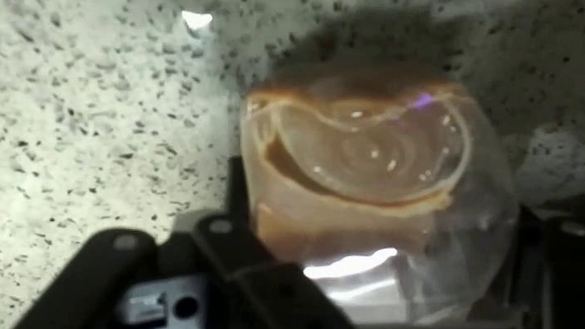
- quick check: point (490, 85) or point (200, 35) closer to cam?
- point (200, 35)
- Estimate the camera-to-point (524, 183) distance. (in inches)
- around 9.0 inches
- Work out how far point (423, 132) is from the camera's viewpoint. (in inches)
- around 6.2 inches
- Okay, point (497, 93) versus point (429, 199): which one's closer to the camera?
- point (429, 199)
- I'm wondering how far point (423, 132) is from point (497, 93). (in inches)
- around 1.9 inches
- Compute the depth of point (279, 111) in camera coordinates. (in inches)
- around 6.0 inches
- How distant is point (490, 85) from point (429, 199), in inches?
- around 2.4 inches
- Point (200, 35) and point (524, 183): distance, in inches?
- around 5.3 inches
